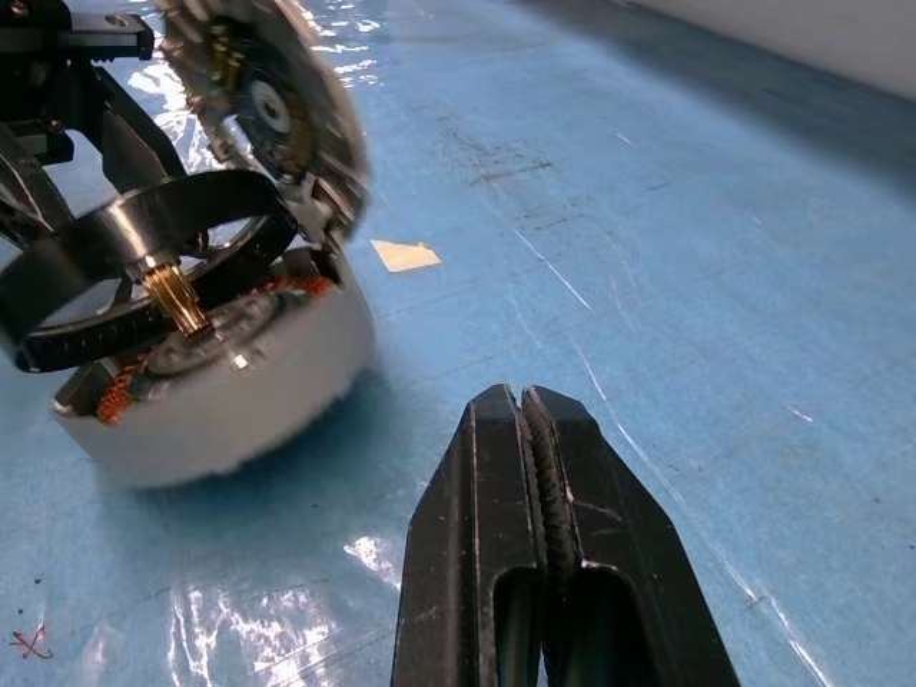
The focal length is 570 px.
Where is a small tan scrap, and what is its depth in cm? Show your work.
Location: (405, 255)
Opposite edges: (379, 256), (438, 256)
Apparent size = 438 − 379 = 59 px
Actual size ≈ 2.8 cm
Distance from the camera = focal length × actual size / apparent size = 570 × 2.8 / 59 = 27.1 cm
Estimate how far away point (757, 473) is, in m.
0.193
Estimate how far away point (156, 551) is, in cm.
16.6
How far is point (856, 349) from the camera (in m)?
0.237
